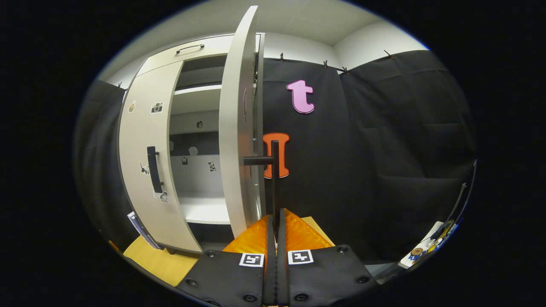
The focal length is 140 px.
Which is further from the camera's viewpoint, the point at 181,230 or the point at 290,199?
the point at 290,199

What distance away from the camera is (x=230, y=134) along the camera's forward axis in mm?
126

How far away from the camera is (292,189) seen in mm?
858

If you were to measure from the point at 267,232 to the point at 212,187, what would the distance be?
58.8 centimetres

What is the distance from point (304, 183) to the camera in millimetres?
863

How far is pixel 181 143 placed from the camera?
21.75 inches

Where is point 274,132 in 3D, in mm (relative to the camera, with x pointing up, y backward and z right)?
(164, -811, 4)

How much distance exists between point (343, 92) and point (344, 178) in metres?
0.758

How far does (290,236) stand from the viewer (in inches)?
3.51

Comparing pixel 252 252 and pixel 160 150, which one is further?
pixel 160 150

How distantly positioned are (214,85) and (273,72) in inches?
25.80

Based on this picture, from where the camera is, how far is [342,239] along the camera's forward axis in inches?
34.55

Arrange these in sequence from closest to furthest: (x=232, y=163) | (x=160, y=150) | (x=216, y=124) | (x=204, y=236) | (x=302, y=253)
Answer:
(x=302, y=253) → (x=232, y=163) → (x=160, y=150) → (x=204, y=236) → (x=216, y=124)

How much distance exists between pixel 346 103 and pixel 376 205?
0.872m

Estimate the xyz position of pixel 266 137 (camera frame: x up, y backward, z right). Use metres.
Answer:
(0.127, -0.804, -0.042)

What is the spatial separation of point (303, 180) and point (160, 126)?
32.26 inches

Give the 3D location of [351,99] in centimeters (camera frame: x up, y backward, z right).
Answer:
(49.9, -84.0, 59.9)

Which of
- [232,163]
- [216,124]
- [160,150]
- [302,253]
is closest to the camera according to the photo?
[302,253]

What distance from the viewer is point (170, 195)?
290mm

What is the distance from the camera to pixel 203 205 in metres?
0.445

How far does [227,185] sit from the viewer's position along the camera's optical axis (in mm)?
130

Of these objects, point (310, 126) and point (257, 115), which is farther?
point (310, 126)

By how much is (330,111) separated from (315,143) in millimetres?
295
